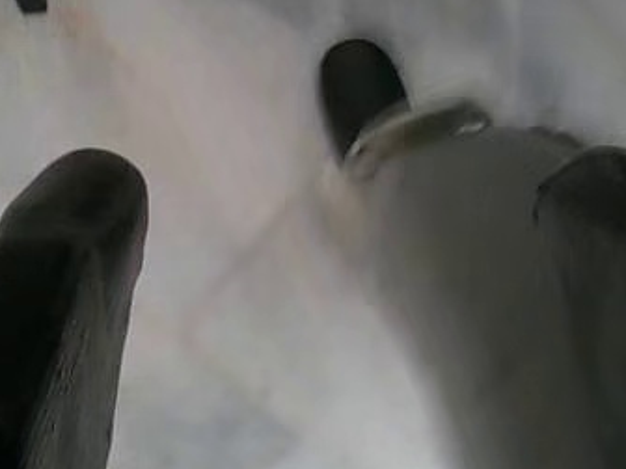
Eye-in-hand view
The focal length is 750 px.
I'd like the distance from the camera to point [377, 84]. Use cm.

52.5

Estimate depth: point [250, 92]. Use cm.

54.7

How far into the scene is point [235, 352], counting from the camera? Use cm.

57.5

